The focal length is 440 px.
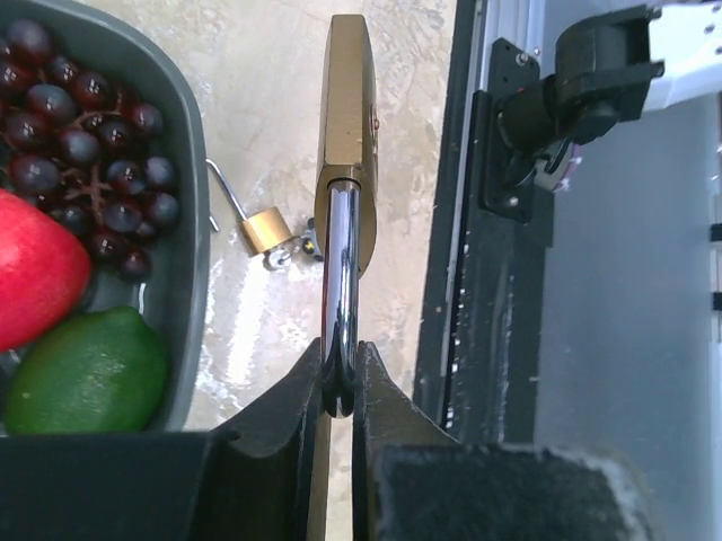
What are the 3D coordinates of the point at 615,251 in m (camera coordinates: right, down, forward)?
(0.310, -0.028, 0.547)

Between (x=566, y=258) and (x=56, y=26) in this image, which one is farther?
(x=566, y=258)

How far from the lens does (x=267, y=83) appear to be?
0.339 meters

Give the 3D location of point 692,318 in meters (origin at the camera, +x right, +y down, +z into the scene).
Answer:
(0.472, 0.065, 0.633)

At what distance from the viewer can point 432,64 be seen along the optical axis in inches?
17.11

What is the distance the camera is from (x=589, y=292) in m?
0.511

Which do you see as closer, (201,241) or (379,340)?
(201,241)

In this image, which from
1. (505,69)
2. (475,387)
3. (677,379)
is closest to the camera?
(475,387)

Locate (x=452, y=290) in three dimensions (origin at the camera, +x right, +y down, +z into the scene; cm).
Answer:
(8.1, 1.5, 42.0)

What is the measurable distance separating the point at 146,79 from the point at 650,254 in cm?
62.0

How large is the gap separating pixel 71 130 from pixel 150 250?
7.8cm

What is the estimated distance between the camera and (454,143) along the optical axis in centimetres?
44.2

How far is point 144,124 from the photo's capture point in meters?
0.245

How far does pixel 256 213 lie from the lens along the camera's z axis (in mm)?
323

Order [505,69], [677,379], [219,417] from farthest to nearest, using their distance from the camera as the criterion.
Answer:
1. [677,379]
2. [505,69]
3. [219,417]

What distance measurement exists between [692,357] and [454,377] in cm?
44.5

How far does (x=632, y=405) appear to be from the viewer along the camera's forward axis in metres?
0.532

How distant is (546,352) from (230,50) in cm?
40.7

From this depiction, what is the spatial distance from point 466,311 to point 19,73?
0.359m

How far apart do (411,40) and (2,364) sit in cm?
40.9

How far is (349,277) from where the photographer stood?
10.2 centimetres

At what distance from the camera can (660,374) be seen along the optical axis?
57.2 centimetres

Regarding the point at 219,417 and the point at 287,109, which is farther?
the point at 287,109
